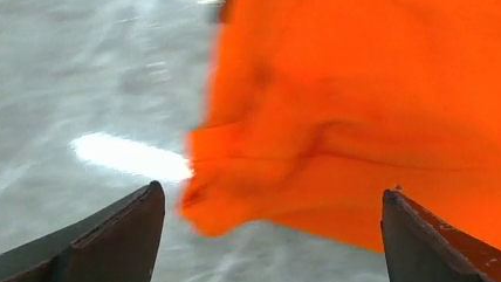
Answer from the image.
To be level with the orange cloth at pixel (444, 34), the gripper must still advance 5.1 inches.
